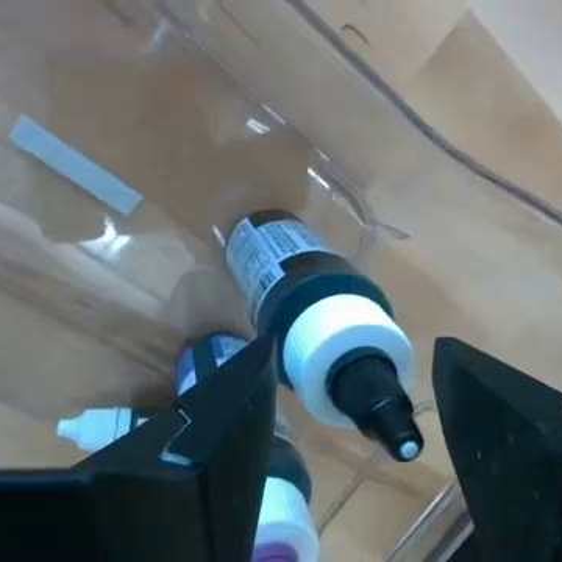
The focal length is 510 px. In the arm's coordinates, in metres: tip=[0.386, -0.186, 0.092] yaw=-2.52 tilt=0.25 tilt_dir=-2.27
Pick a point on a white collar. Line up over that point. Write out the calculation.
White collar: pixel (323, 331)
Going straight down, the gripper lands at: (367, 368)
Error right in the image ≈ -0.009 m
Error up in the image ≈ 0.006 m
Image right, in the arm's axes = (cos(yaw), sin(yaw)) = (cos(-2.52), sin(-2.52)) = (-0.813, -0.582)
Image up, in the arm's axes = (-sin(yaw), cos(yaw)) = (0.582, -0.813)
Move = error right × image right + error up × image up = -0.009 × (-0.813, -0.582) + 0.006 × (0.582, -0.813) = (0.011, 0.000) m
New position = tip + move = (0.386, -0.186) + (0.011, 0.000) = (0.397, -0.186) m
Length of the move = √(0.011² + 0.000²) = 0.011 m
Already lined up (within 0.02 m)? 0.011 < 0.02, so yes
